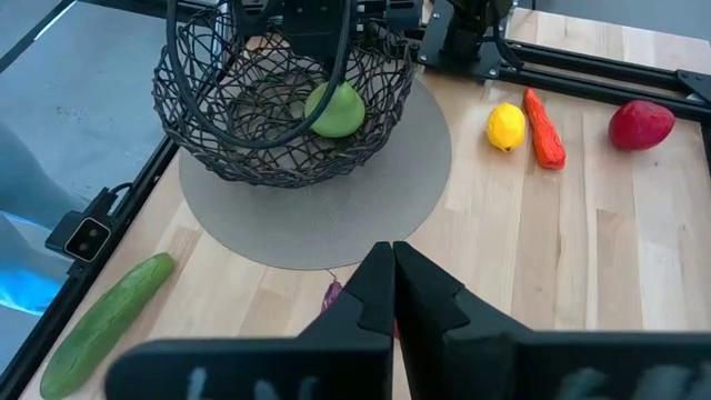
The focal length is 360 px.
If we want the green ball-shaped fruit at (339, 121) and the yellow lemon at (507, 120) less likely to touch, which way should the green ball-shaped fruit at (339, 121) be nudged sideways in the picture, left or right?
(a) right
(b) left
b

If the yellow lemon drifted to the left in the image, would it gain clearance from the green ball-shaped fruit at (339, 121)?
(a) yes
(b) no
b

